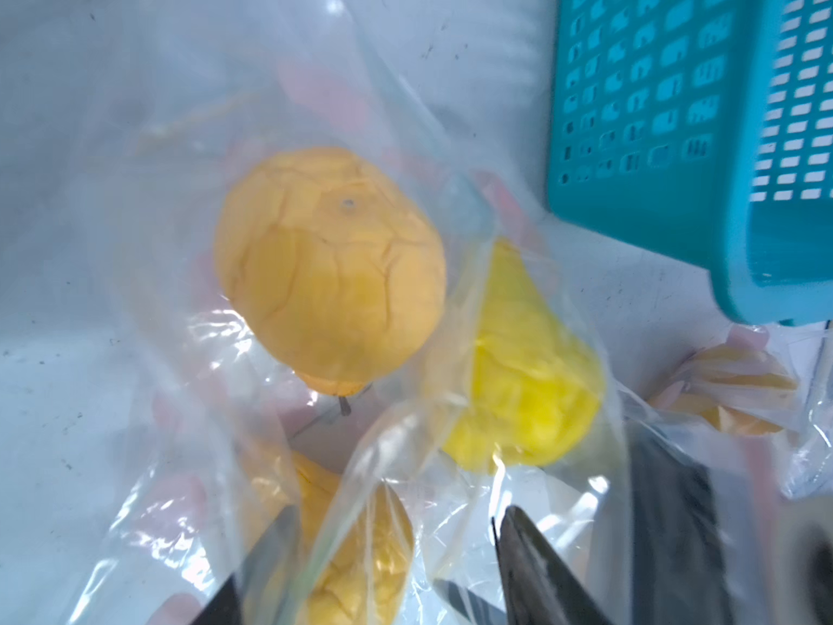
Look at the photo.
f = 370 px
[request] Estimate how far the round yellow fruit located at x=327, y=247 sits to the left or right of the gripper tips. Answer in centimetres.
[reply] Seen from the wrist camera, the round yellow fruit located at x=327, y=247 is offset from the fingertips by 2.2 cm left.
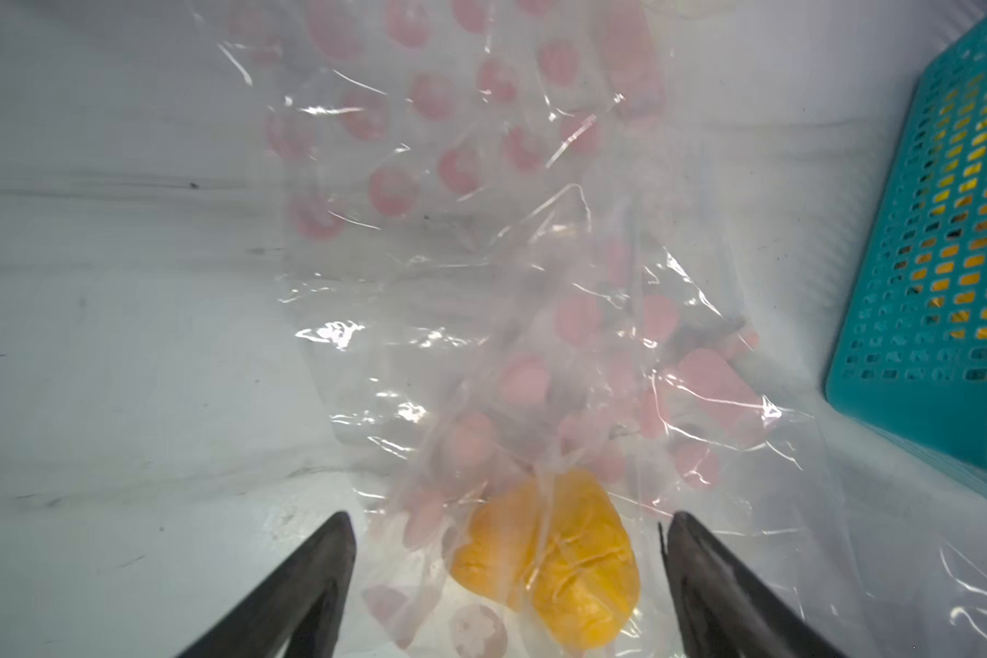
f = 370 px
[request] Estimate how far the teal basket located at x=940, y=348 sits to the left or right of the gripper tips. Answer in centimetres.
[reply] Seen from the wrist camera, the teal basket located at x=940, y=348 is offset from the fingertips by 23.1 cm right.
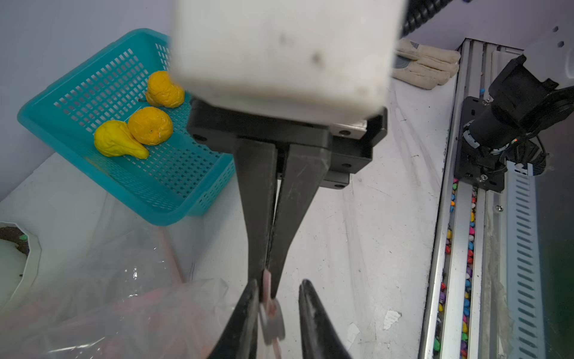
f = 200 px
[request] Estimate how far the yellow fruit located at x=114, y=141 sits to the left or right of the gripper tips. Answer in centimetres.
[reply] Seen from the wrist camera, the yellow fruit located at x=114, y=141 is offset from the fingertips by 29.8 cm left.
